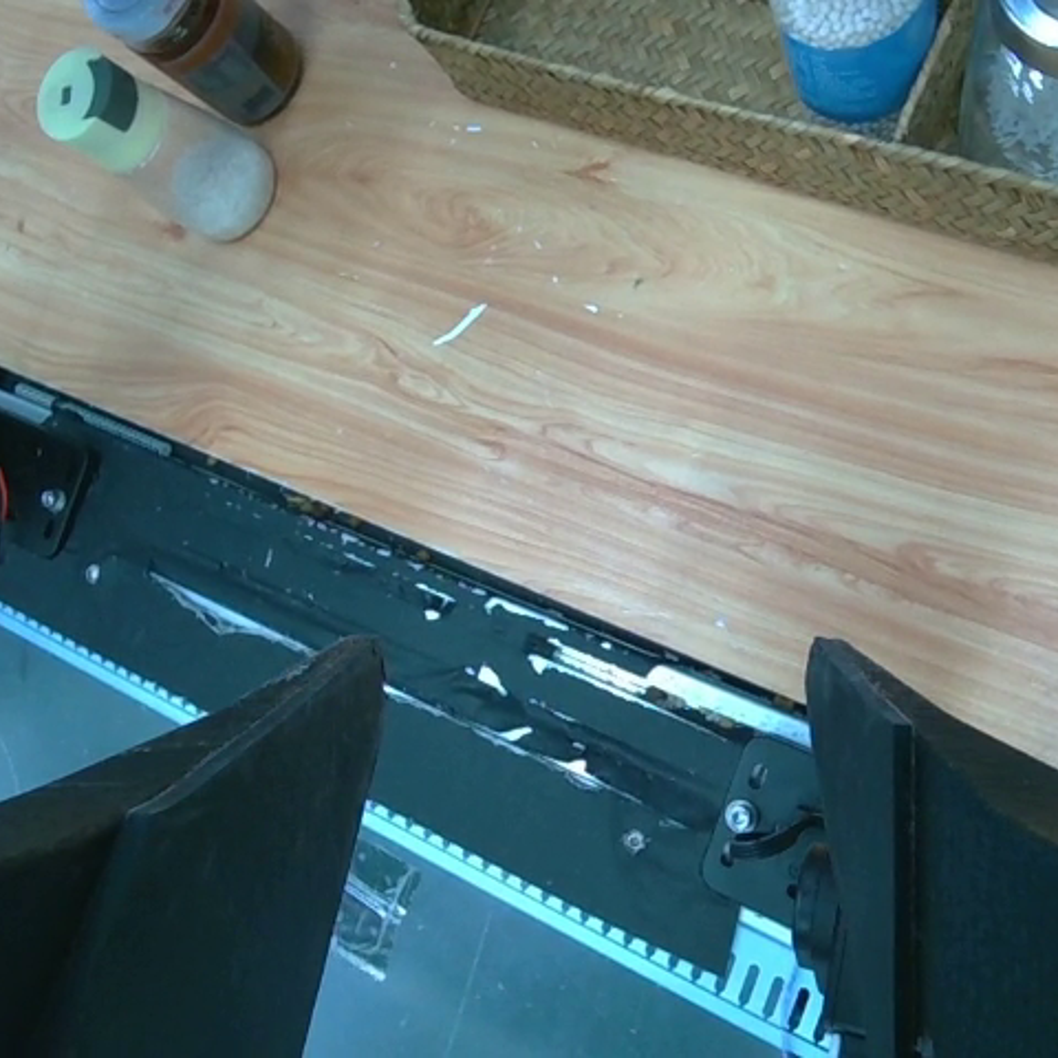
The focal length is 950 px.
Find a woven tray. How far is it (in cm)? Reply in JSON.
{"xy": [538, 65], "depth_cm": 41.6}
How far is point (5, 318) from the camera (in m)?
0.597
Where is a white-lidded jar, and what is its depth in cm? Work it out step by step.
Position in the image: (188, 159)
Edges: (131, 181), (183, 102)
Size in pixels = sqrt((183 - 131)**2 + (181 - 102)**2) = 95 px
Physical size ~ 4.8 cm
Depth = focal length * physical size / size in pixels = 950 * 4.8 / 95 = 48.0 cm
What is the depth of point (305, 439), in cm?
50.6
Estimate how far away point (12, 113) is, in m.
0.617
